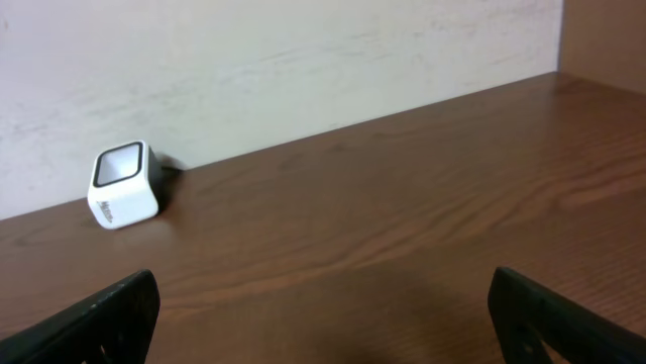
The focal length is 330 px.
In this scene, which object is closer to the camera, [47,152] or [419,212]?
[419,212]

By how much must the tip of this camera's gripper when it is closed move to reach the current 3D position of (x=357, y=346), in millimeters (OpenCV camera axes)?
(29, 91, 153)

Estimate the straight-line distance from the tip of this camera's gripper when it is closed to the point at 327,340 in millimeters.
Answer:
186

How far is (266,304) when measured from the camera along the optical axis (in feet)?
0.98

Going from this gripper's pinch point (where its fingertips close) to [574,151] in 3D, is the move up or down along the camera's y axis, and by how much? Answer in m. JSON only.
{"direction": "up", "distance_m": 0.071}

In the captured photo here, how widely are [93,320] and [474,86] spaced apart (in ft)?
2.26

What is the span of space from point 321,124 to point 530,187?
35.7 cm

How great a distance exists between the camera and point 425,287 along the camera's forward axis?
279mm

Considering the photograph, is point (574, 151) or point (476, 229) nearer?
point (476, 229)

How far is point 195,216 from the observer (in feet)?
1.51

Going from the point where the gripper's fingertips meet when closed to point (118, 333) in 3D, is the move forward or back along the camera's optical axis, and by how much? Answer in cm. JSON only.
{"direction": "back", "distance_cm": 2.0}

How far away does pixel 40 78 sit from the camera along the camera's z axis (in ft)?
1.65

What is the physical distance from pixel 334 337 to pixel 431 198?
198 millimetres

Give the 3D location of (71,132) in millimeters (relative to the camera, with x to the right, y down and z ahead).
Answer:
(-419, -80, 546)

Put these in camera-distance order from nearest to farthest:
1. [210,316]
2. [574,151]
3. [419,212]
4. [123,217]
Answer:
[210,316], [419,212], [574,151], [123,217]

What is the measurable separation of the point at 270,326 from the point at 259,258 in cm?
8.9

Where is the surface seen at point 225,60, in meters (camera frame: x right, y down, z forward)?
(-0.153, -0.195, 0.530)

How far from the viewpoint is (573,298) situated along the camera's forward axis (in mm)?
243

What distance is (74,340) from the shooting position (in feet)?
0.21

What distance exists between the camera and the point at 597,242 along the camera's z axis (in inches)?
11.08

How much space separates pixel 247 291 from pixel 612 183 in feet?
1.28

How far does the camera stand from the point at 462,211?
35.0 centimetres

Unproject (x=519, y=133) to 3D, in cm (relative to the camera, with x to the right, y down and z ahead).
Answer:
(28.5, -6.7, 46.5)

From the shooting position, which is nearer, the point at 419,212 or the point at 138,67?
the point at 419,212

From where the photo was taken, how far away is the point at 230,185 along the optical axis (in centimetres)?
51.6

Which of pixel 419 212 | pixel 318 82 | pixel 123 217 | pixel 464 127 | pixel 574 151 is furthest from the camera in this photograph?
pixel 318 82

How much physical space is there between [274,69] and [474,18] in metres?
0.36
